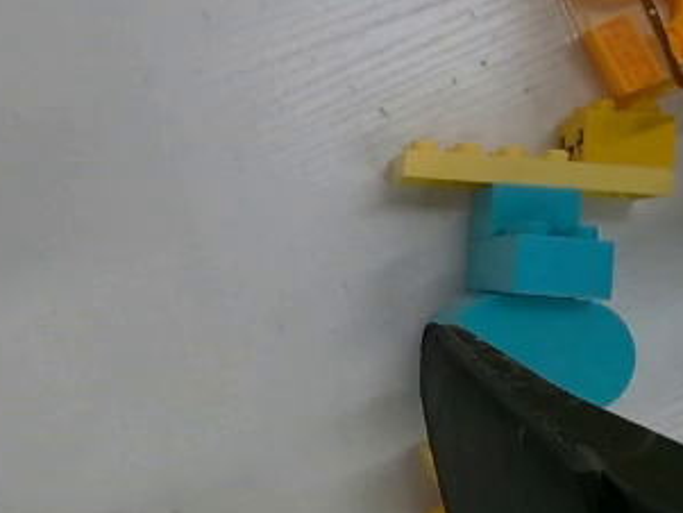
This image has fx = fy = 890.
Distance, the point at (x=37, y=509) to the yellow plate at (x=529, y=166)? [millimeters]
I get 225mm.
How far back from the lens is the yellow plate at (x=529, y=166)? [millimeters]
Approximately 324mm.
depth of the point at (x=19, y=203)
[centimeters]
It's about 33.4cm away.
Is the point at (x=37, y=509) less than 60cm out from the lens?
yes
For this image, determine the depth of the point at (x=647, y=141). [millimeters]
Approximately 329mm.
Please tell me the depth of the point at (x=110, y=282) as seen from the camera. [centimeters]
Close to 33.7cm.
